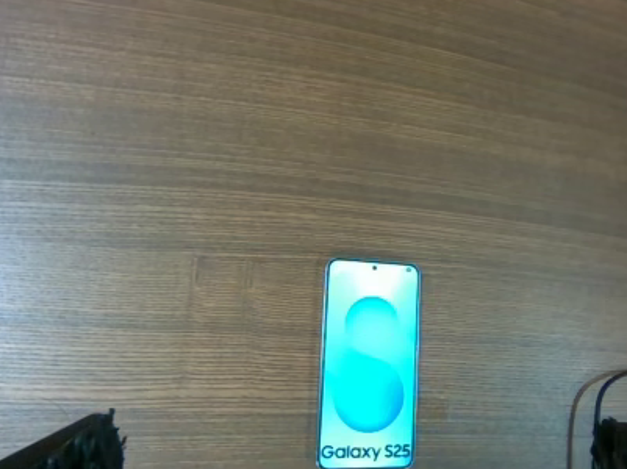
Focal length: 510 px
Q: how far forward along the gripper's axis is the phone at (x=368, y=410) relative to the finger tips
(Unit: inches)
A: 8.0 inches
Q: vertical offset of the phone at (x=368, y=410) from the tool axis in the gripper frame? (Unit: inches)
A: 6.9 inches down
